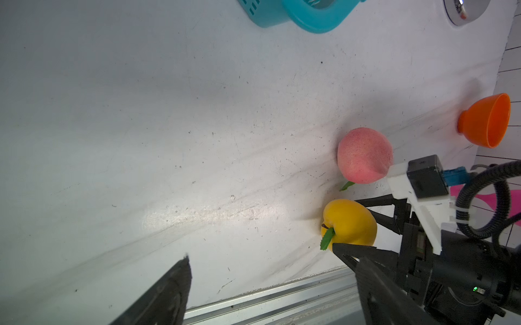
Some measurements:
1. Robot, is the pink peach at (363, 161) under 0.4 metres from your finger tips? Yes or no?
yes
